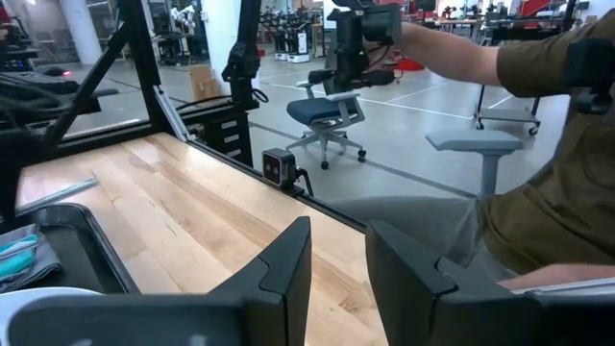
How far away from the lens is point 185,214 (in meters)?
0.401

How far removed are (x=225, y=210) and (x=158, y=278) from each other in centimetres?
12.1

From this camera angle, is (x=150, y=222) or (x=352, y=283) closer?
(x=352, y=283)

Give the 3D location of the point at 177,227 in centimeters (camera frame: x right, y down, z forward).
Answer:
(-16.2, 6.3, 37.8)

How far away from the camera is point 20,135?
0.277 m

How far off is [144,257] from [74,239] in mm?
102

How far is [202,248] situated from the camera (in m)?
0.342

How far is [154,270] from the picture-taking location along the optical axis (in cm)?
31.5

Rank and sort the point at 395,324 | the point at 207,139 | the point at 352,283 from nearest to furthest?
the point at 395,324
the point at 352,283
the point at 207,139

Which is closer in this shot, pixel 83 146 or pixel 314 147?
pixel 83 146

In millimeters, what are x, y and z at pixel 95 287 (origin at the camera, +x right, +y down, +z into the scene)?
(-204, 107, 293)

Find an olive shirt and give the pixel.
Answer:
(588, 168)

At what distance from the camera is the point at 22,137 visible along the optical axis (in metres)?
0.278

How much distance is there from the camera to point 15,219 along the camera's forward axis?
1.242 feet

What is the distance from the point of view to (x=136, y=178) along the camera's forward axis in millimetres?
499

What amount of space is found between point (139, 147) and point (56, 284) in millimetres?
370

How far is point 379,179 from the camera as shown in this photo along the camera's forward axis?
75.46 inches

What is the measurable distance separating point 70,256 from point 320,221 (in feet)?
0.916
